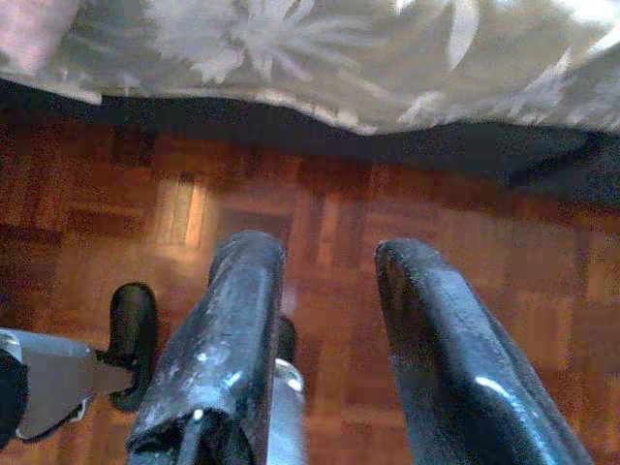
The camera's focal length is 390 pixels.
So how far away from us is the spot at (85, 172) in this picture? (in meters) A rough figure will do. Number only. 0.66
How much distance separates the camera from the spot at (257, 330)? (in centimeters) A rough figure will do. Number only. 6
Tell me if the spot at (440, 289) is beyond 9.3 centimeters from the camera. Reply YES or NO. NO
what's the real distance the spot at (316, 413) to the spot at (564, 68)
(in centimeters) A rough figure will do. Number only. 61
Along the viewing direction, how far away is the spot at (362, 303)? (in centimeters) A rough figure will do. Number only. 70
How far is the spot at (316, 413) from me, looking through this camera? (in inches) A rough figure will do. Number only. 27
